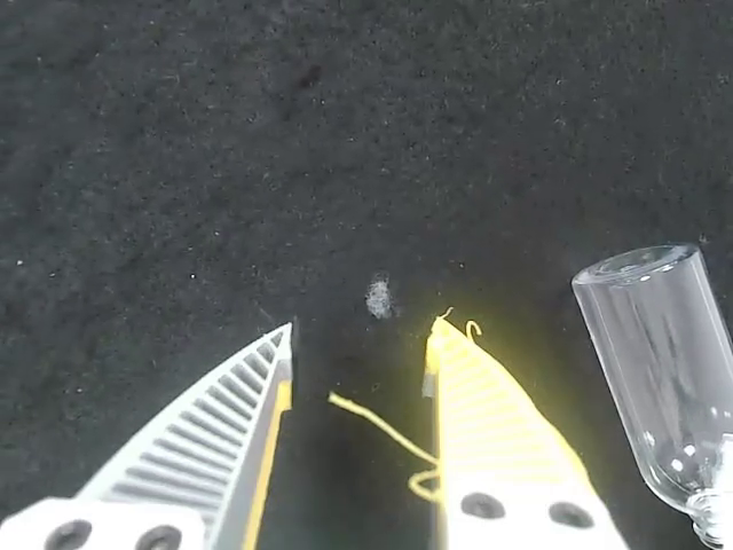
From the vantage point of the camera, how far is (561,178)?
199 mm

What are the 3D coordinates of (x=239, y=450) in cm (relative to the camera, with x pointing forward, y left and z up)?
(9.1, 2.0, -3.2)

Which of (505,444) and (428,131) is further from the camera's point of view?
(428,131)

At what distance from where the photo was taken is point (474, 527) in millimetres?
72

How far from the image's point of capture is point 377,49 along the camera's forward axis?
182 millimetres

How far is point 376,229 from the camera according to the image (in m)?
0.179

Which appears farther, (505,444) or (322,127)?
(322,127)

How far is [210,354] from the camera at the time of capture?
0.163m

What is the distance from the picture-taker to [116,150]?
0.522ft

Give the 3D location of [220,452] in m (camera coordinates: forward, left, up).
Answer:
(0.090, 0.023, -0.032)

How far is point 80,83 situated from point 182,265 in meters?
0.062

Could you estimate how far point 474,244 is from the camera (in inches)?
7.42

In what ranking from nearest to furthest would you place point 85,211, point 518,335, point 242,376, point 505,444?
point 505,444, point 242,376, point 85,211, point 518,335

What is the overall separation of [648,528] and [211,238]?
0.200 meters

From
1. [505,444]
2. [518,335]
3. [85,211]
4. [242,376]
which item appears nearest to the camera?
[505,444]

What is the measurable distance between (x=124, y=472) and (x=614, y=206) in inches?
7.61

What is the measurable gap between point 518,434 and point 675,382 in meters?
0.119

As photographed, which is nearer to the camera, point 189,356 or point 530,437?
point 530,437

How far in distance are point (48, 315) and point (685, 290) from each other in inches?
7.73

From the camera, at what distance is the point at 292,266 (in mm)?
171

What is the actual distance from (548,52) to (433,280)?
0.100 metres

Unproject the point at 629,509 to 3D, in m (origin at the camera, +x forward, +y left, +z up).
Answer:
(0.202, -0.107, -0.094)

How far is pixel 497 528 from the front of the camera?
72mm
